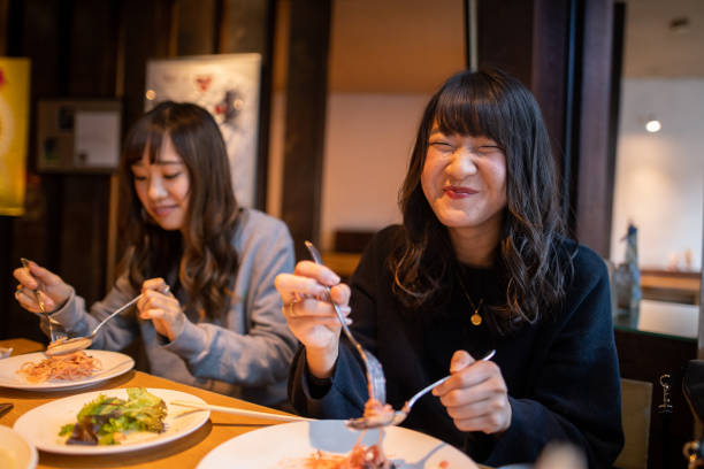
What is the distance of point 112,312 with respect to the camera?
163 centimetres

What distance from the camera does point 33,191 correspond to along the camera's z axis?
3256mm

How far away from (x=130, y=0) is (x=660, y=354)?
3.44 metres

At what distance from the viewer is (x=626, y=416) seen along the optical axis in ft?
4.08

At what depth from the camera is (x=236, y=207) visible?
169cm

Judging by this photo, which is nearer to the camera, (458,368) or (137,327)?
(458,368)

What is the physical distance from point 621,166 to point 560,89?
3316mm

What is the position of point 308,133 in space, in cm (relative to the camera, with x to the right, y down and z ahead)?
(-26, -61, 285)

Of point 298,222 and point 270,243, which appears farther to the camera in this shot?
point 298,222

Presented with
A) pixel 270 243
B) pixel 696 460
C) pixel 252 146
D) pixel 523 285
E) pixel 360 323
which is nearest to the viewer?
pixel 696 460

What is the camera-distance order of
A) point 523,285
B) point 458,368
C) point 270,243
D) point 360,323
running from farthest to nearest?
1. point 270,243
2. point 360,323
3. point 523,285
4. point 458,368

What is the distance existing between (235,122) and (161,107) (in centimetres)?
119

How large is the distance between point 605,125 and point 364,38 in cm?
431

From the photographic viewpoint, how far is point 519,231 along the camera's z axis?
1083 millimetres

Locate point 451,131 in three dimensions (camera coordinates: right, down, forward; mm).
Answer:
(221, -229, 1048)

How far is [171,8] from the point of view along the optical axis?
305 cm

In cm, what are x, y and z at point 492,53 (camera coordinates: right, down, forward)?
(55, -70, 183)

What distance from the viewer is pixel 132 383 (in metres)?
1.06

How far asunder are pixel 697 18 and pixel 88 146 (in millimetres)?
4118

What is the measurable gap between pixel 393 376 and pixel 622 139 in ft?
12.4

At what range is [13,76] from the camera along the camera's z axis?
3.31m

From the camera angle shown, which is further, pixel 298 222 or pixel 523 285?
pixel 298 222

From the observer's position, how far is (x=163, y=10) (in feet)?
9.95
